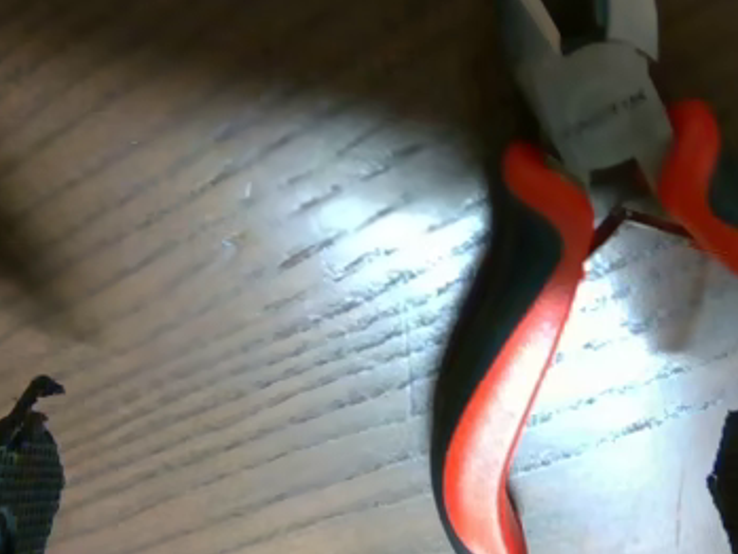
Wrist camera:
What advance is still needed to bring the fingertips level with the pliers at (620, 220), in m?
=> 0.013 m.
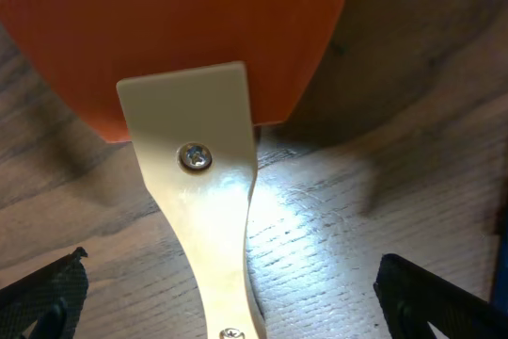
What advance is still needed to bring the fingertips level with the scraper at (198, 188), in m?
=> 0.006 m.
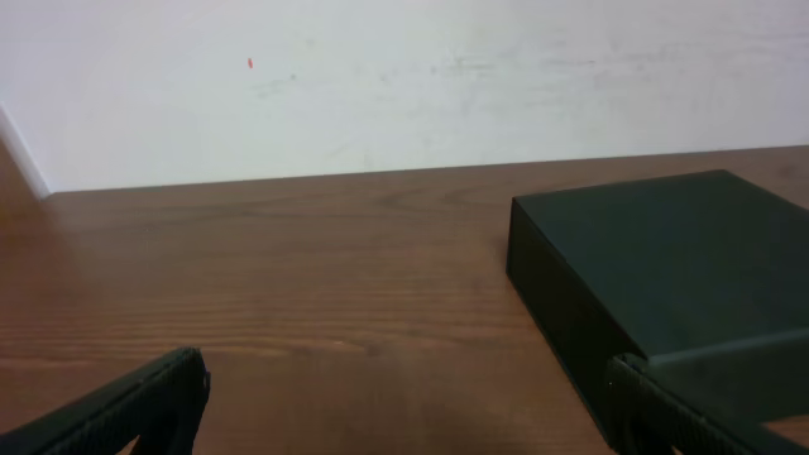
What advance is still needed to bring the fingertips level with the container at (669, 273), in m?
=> 0.142 m.
